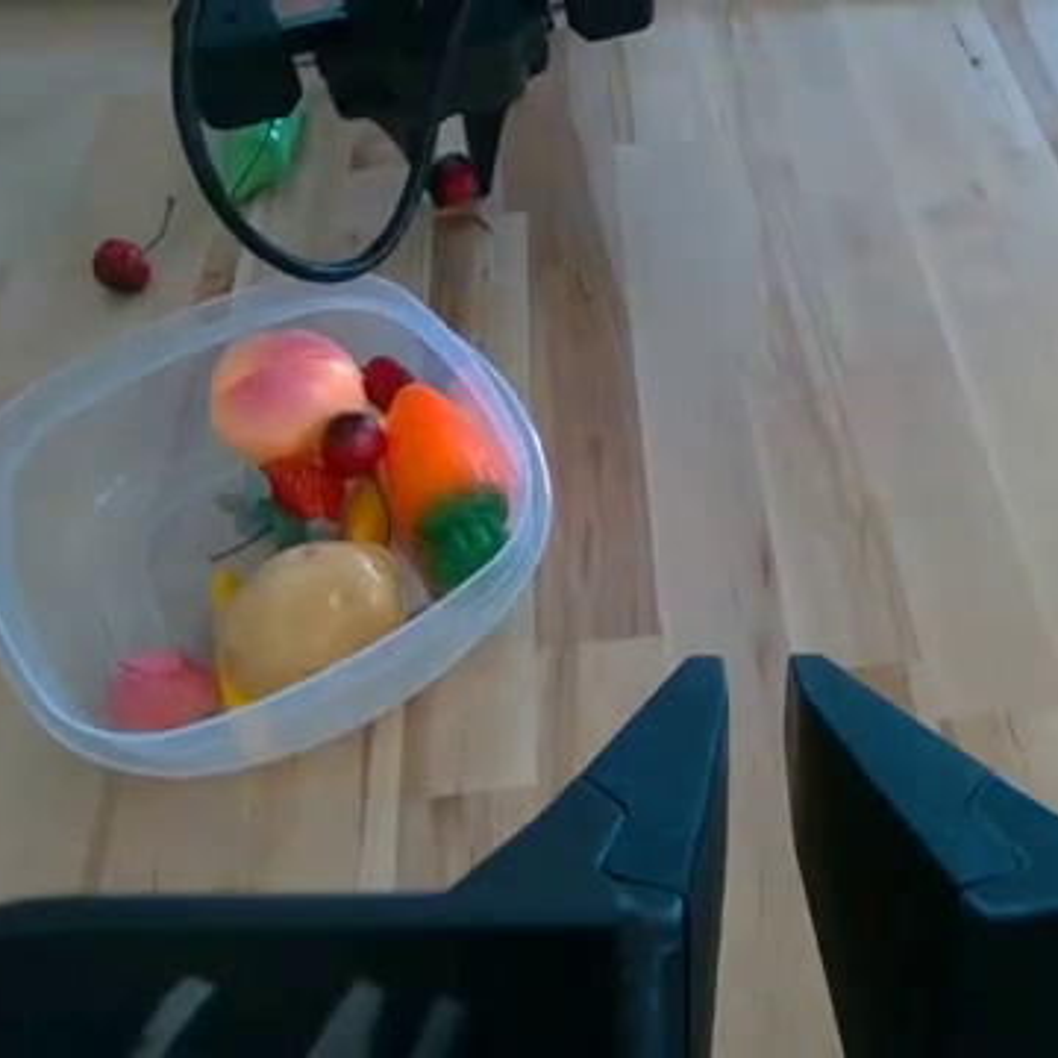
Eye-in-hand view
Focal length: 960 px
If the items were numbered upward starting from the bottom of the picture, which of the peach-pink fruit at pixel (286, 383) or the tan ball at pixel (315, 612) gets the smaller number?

The tan ball

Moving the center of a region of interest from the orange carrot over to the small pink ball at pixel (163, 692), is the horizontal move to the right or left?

Left

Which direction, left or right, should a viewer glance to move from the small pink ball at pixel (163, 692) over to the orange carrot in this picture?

Right

